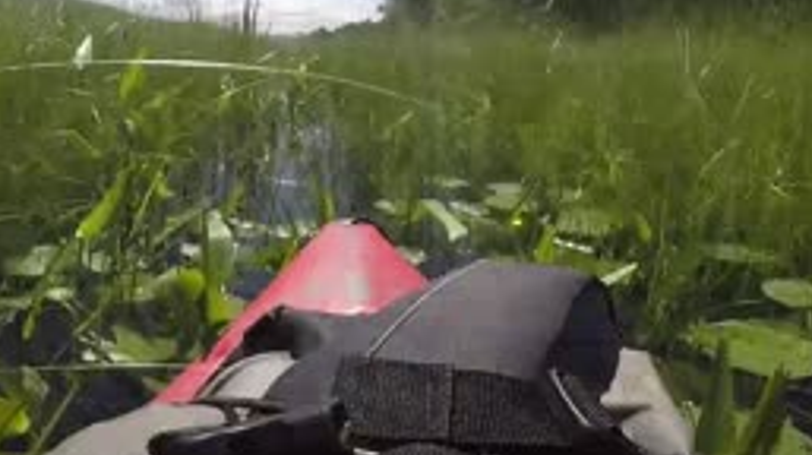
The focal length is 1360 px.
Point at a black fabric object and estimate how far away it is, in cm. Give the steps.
Pixel: (478, 330)
Edge pixels: (270, 390), (611, 314)
Size in the image = √((611 − 270)² + (390 − 314)²) = 349 px
Physical size ≈ 27.5 cm
Distance from the camera = focal length × physical size / size in the image = 1360 × 27.5 / 349 = 107.2 cm
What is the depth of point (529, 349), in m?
1.02
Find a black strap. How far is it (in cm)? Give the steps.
Pixel: (466, 406)
Edge pixels: (336, 393), (611, 421)
Size in the image = √((611 − 336)² + (421 − 393)²) = 276 px
Physical size ≈ 19.7 cm
Distance from the camera = focal length × physical size / size in the image = 1360 × 19.7 / 276 = 97.1 cm
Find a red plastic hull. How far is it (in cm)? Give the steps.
Pixel: (314, 285)
Edge pixels: (156, 399), (393, 248)
Size in the image = √((393 − 156)² + (399 − 248)²) = 281 px
Physical size ≈ 34.0 cm
Distance from the camera = focal length × physical size / size in the image = 1360 × 34.0 / 281 = 164.6 cm
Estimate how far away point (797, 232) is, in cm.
235.3
